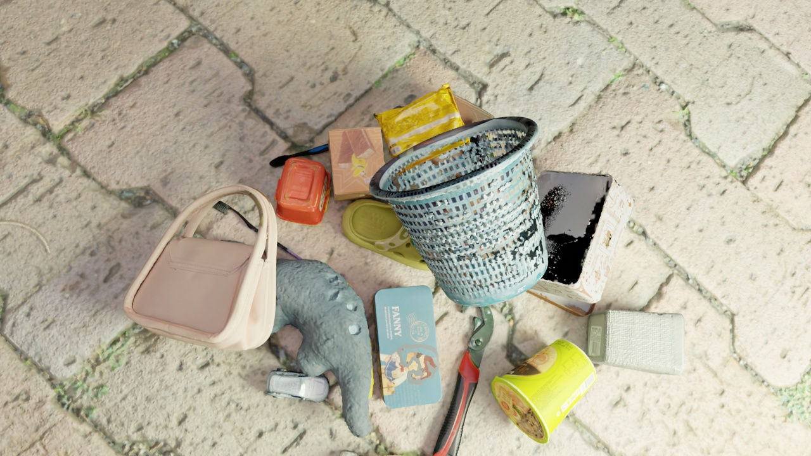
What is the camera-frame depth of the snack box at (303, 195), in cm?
87.4
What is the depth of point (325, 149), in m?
0.923
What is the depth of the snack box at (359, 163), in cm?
87.8
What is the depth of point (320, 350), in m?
0.788
